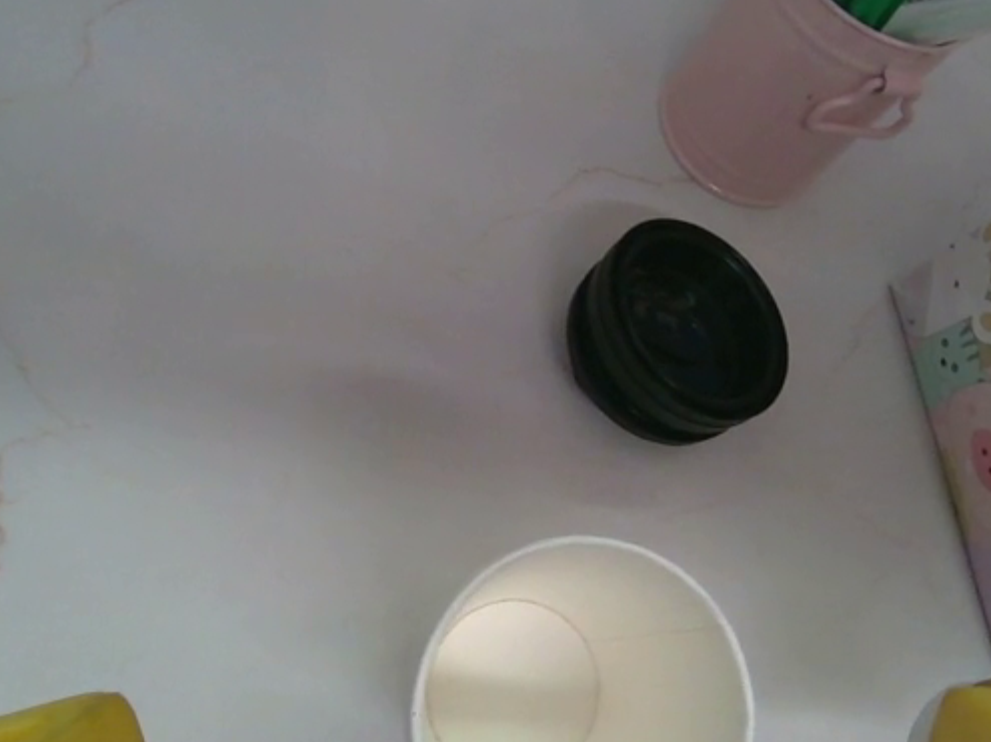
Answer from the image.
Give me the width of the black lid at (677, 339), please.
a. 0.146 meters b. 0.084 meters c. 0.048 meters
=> b. 0.084 meters
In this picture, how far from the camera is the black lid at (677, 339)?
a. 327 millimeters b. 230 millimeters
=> a. 327 millimeters
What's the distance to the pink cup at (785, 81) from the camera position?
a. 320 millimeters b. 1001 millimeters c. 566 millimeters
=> a. 320 millimeters
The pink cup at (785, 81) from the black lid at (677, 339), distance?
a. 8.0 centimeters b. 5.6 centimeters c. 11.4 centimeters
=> c. 11.4 centimeters
